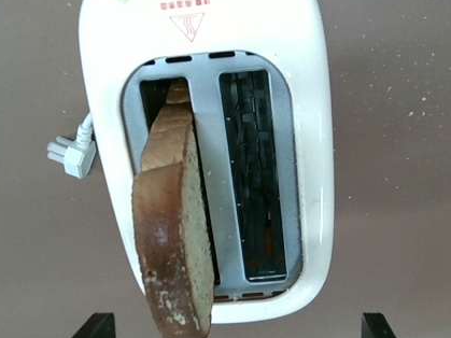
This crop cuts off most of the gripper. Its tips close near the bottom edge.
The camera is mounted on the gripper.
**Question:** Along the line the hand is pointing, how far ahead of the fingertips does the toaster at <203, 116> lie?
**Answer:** about 6.5 centimeters

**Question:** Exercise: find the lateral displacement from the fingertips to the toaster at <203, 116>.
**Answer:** left: 2.3 centimeters

